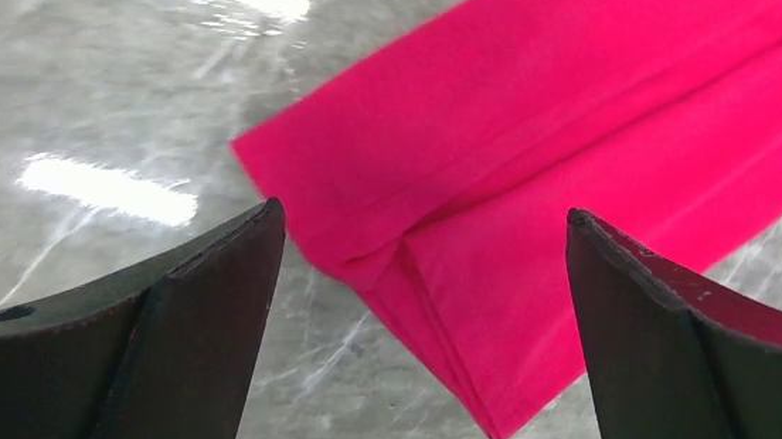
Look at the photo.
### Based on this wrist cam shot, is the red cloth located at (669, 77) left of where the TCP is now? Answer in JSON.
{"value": false}

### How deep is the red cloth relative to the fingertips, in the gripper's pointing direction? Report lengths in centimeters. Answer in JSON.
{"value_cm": 15.1}

